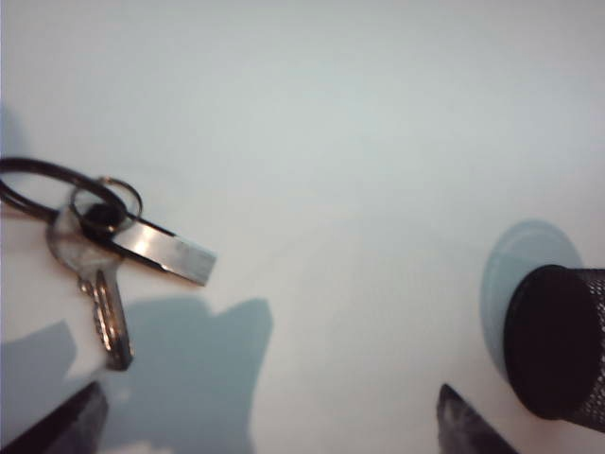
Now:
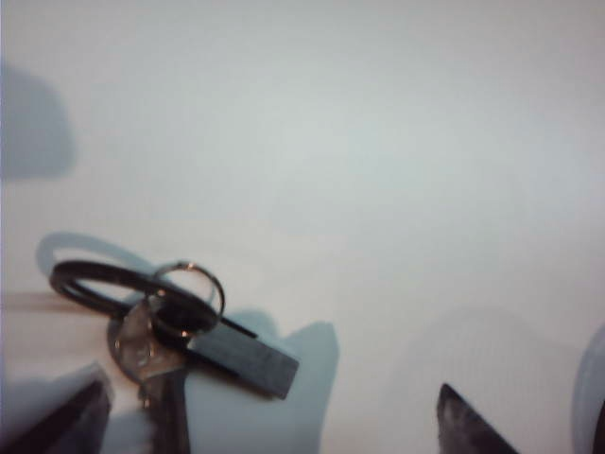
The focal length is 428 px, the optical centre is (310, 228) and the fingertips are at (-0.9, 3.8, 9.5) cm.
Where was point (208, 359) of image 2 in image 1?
[132, 252]
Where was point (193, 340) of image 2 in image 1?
[117, 236]
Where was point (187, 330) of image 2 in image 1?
[109, 226]
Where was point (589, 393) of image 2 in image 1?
[497, 288]
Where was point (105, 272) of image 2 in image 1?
[26, 165]
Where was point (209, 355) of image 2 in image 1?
[133, 249]
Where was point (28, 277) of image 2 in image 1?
out of view
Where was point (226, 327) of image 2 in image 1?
[146, 227]
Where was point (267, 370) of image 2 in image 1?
[186, 262]
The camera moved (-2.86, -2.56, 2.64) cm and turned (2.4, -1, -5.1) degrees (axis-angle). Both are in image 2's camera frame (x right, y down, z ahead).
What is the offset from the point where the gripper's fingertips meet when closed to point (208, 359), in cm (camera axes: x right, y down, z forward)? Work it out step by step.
Same point in image 1: (132, 252)
Lens distortion: small
Corrected for the turn = (132, 252) rotated by (-2.4, 1, 5.1) degrees = (138, 254)
Parallax in y = 254 - 359 = -105 px
Pixels from centre = 254 - 228 = 26 px
Depth = (focal length * move down - pixels from centre * move ahead) / parallax = (428 * (-2.56) - 26 * 2.64) / (-105) = (-1095.68 - 68.64) / (-105) = -1164.32 / (-105) = 11.1 cm
Right of the camera = (x - centre x) * depth / focal length = (208 - 310) * 11.1 / 428 = -2.6 cm
Down from the camera = (y - centre y) * depth / focal length = (359 - 228) * 11.1 / 428 = 3.4 cm
From the fingertips = (right, down, depth) - fingertips = (-2.6, 3.4, 11.1) - (-0.9, 3.8, 9.5) = (-1.7, -0.4, 1.6) cm
Between the fingers? no
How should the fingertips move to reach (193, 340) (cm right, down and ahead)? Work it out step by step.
Same point in image 1: (117, 236)
Lens distortion: small
Corrected for the turn = (117, 236) rotated by (-2.4, 1, 5.1) degrees = (125, 237)
Parallax in y = 237 - 340 = -103 px
Pixels from centre = 237 - 228 = 9 px
Depth = (focal length * move down - pixels from centre * move ahead) / parallax = (428 * (-2.56) - 9 * 2.64) / (-103) = (-1095.68 - 23.76) / (-103) = -1119.44 / (-103) = 10.9 cm
Right of the camera = (x - centre x) * depth / focal length = (193 - 310) * 10.9 / 428 = -3.0 cm
Down from the camera = (y - centre y) * depth / focal length = (340 - 228) * 10.9 / 428 = 2.9 cm
From the fingertips = (right, down, depth) - fingertips = (-3.0, 2.9, 10.9) - (-0.9, 3.8, 9.5) = (-2.1, -0.9, 1.4) cm
Between the fingers? no
